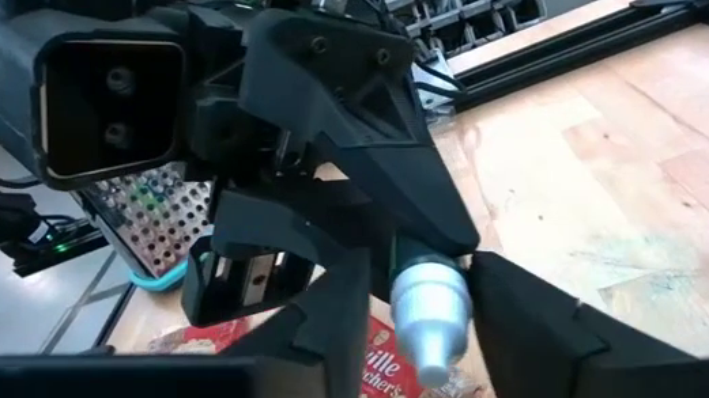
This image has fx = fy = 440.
Query: Would you say point (x=293, y=238) lies more than 100 mm from where the camera is? (Y/N)
Result: Y
Query: Estimate how far point (x=370, y=102) lies from point (x=293, y=238) in the physical scene.
Result: 51 mm
Query: What's the distance to point (x=244, y=216) from the camera position?
Result: 147 mm
Query: Is point (x=71, y=45) set back farther from the camera than point (x=640, y=194)? (Y/N)
Result: N
Query: How far from the camera would you say point (x=370, y=102) is?
Result: 142 mm
Query: Can you estimate how far point (x=71, y=45) is from point (x=361, y=219)?
Result: 95 mm
Query: Checking: how far is point (x=361, y=219) from my camera right now?
Result: 145 mm
